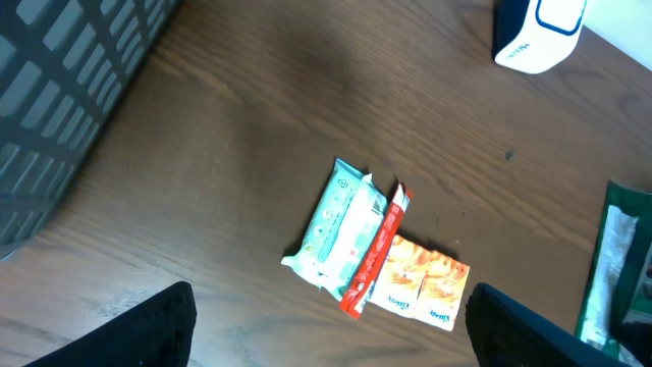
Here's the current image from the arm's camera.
- is the camera less than 80 cm away from the scanner @ (535, 36)
- yes
- Determine whether the spot at pixel (46, 115) or the spot at pixel (141, 255) is closer to the camera.
- The spot at pixel (46, 115) is closer to the camera.
- Determine the distance from the scanner @ (535, 36) to the spot at pixel (321, 108). Use cm.
- I get 28.3 cm.
